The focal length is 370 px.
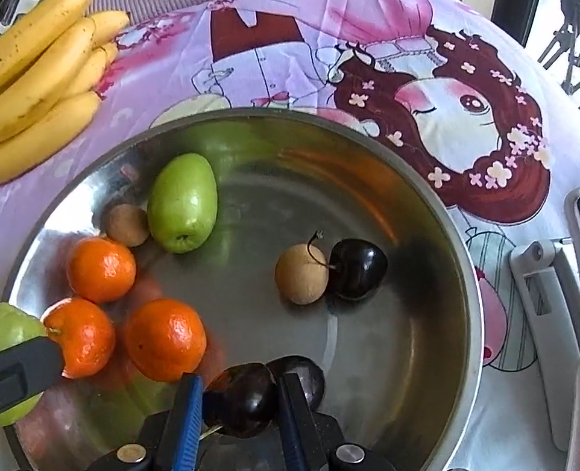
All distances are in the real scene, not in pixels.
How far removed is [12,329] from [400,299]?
6.41 inches

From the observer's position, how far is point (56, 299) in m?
0.172

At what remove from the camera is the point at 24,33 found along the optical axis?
7.79 inches

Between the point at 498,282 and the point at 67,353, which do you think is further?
the point at 498,282

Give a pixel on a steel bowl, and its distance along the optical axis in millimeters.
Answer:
(466, 283), 140 millimeters

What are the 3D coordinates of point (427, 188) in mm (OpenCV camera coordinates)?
(64, -23, 164)

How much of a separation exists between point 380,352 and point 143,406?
11.4cm

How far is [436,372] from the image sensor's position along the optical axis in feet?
0.452

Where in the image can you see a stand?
[558,343]

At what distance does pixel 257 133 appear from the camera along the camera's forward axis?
0.201 metres

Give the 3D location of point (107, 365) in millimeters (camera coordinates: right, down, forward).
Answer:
(-91, 64, 161)

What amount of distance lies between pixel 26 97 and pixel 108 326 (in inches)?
7.79

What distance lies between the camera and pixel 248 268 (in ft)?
0.609

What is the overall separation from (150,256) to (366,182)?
12.1 cm

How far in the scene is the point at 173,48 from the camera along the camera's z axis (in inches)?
11.85

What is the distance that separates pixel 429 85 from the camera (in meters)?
0.239

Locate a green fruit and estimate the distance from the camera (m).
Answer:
[181, 201], 0.172 m

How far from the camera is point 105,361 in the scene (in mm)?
151

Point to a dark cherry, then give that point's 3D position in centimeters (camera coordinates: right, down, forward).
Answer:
(359, 268), at (3.0, 1.4, 15.9)

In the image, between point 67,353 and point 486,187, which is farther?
point 486,187

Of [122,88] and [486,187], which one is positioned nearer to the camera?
[486,187]
